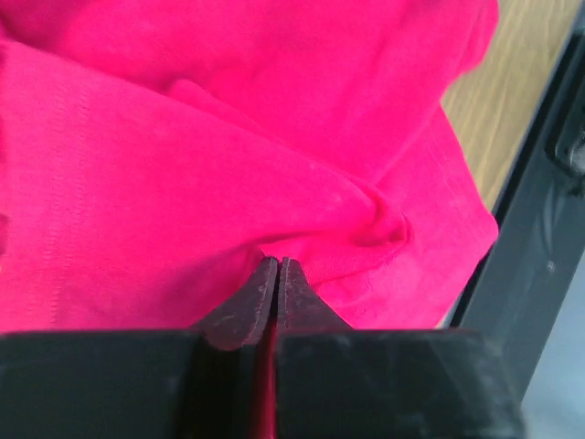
the spot at pixel (540, 358) depth (from camera) (mm):
351
the spot at pixel (322, 79)/the spot at pixel (432, 241) farther from lens:
spot at pixel (432, 241)
camera range gap the spot at pixel (445, 168) over the spot at pixel (101, 146) (mm):
125
the spot at pixel (282, 169) depth (from camera) (mm):
156
3D distance between the spot at pixel (282, 169) and the spot at pixel (322, 79) (mm):
71
the spot at pixel (216, 184) range from camera (mm):
150
distance the spot at pixel (101, 146) to the spot at pixel (540, 358) (mm):
417
